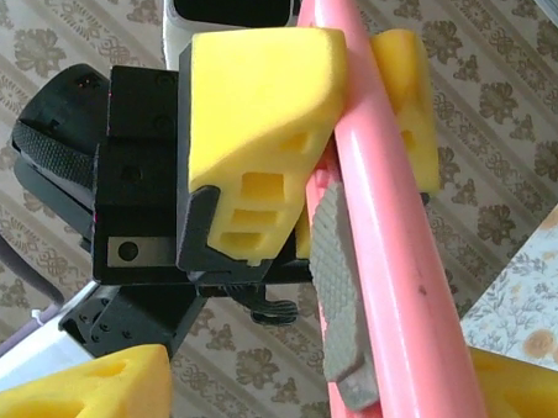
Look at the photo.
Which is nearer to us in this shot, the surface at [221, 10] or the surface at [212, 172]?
surface at [212, 172]
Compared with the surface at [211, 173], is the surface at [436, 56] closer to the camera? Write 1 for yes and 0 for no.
0
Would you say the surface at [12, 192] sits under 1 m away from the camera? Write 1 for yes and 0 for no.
1
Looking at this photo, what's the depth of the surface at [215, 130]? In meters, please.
0.092
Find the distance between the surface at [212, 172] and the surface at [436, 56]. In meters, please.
0.727
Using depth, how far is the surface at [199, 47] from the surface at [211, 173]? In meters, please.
0.028
